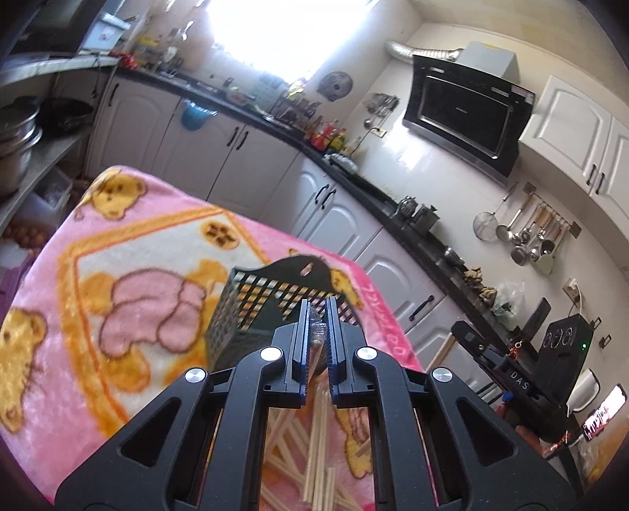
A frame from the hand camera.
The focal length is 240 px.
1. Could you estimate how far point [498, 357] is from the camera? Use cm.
14.8 cm
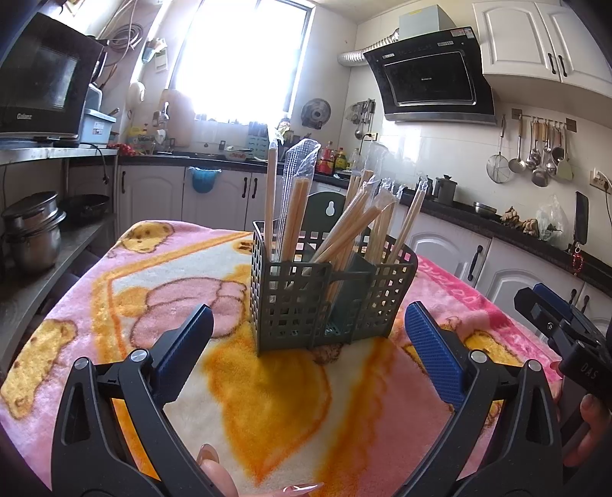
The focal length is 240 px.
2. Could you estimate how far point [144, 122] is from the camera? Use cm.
129.7 cm
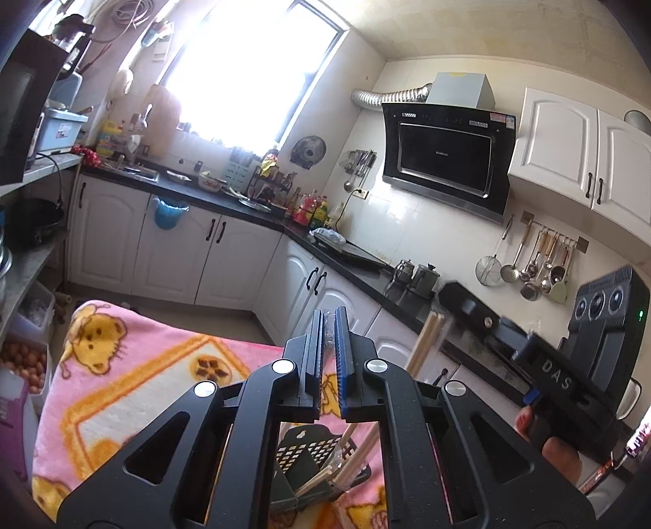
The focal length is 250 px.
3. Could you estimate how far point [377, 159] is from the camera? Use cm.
185.6 cm
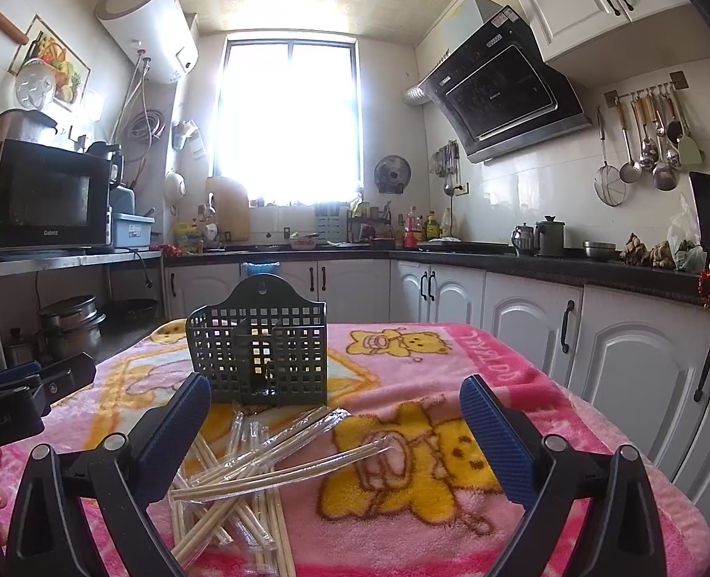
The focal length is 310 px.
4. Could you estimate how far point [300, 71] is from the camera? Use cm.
208.8 cm
